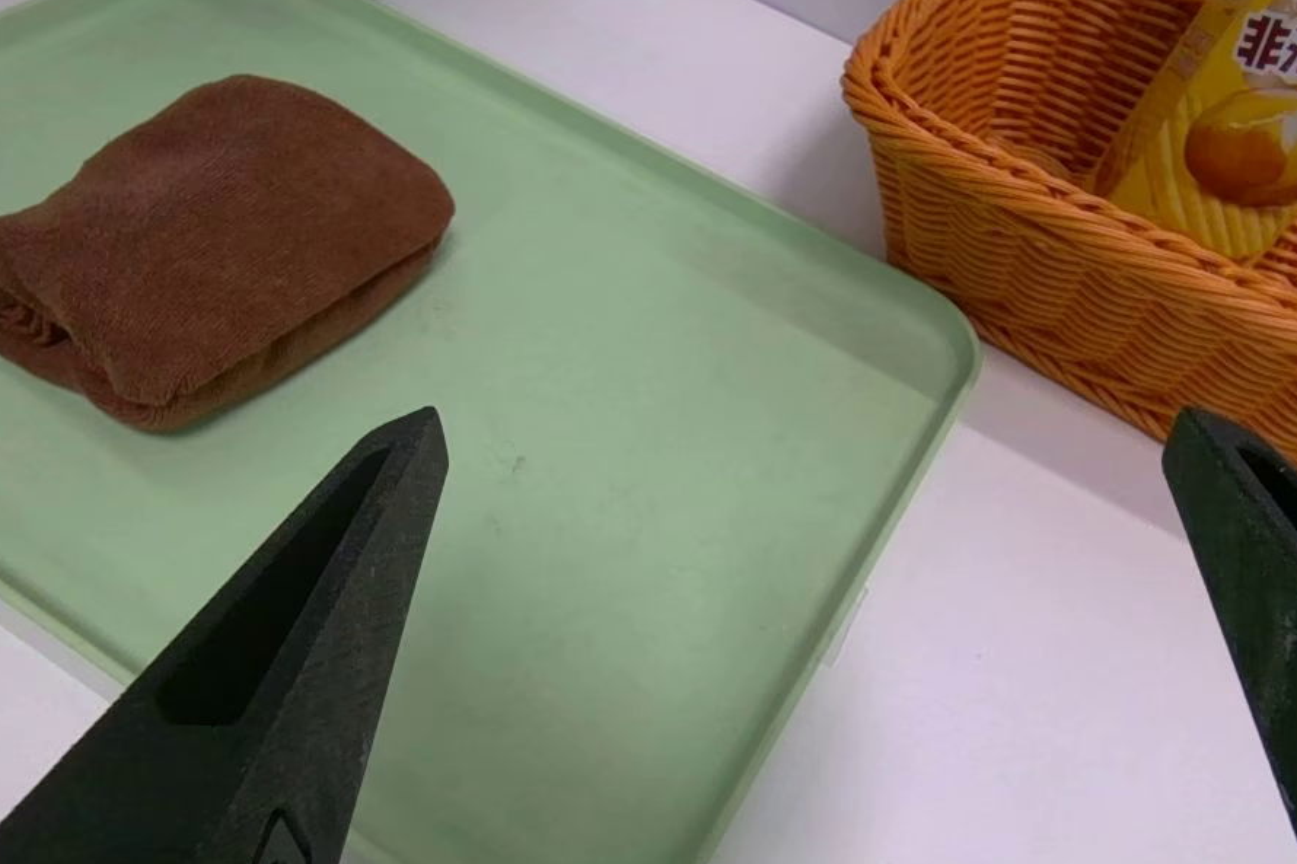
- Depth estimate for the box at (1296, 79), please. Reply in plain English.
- I'd estimate 11 inches.
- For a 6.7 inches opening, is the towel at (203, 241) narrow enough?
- yes
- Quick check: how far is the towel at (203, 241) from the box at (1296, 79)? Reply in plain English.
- Around 12 inches, point to point.
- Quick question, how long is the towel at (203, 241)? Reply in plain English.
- Around 5 inches, longest side.
